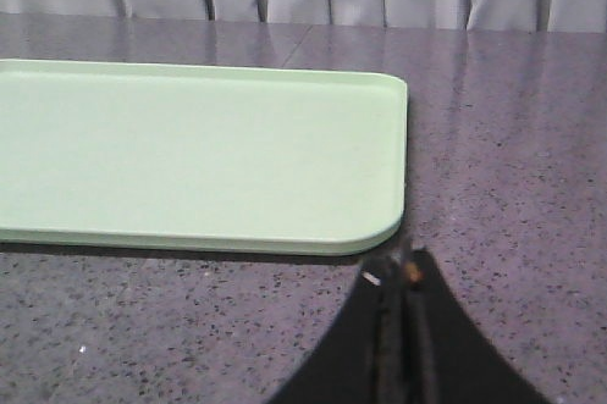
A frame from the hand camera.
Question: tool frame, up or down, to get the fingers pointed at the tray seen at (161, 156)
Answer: Go down.

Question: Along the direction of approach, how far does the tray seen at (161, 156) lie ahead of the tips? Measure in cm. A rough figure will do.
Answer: About 25 centimetres, forward only.

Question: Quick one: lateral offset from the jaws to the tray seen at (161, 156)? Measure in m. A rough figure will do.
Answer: Just about 0.15 metres to the left.

